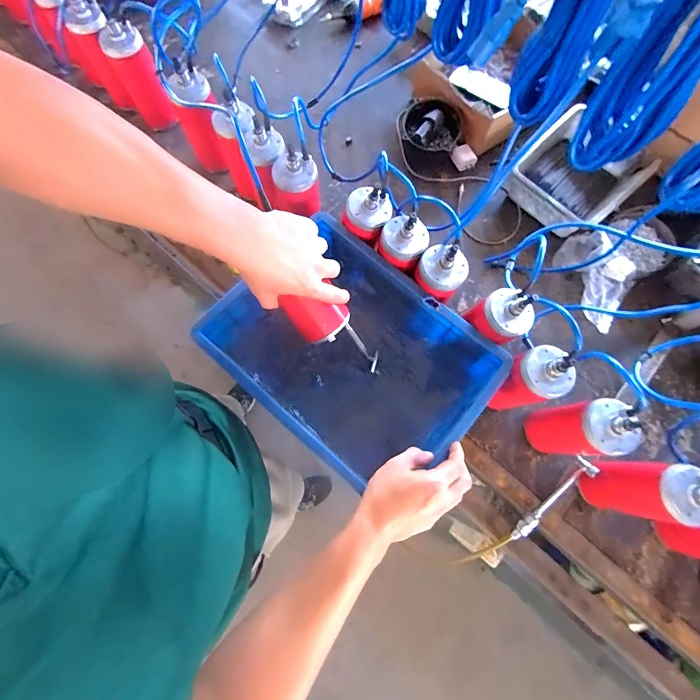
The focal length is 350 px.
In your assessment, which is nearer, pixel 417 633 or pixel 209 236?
pixel 209 236

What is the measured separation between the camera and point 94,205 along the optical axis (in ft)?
0.943

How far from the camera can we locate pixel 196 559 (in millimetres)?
308

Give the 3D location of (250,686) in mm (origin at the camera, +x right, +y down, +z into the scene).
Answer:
(-91, 309, 319)

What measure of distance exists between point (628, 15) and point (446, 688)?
1892 mm

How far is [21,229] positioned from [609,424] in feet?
6.829

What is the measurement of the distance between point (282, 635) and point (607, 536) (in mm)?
554

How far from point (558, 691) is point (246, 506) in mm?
1453

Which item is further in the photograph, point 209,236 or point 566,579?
point 566,579

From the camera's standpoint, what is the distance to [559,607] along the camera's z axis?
3.712 feet

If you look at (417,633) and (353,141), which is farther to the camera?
(417,633)

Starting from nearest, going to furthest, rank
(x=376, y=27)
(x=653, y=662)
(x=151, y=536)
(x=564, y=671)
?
(x=151, y=536) < (x=653, y=662) < (x=376, y=27) < (x=564, y=671)

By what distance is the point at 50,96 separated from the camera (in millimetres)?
232

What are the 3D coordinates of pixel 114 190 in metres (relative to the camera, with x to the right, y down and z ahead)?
(-0.192, -0.130, 0.283)

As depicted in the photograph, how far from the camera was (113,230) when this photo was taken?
150.3 cm

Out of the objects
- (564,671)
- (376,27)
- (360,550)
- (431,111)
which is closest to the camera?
(360,550)

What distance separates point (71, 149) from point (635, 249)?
0.910 metres

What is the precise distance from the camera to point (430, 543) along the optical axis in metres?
1.402

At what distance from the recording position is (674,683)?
1.764ft

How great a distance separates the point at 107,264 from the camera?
152.1 cm

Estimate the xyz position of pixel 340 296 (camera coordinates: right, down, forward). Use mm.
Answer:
(-13, -72, 472)

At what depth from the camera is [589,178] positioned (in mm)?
753

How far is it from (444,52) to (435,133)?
336 mm
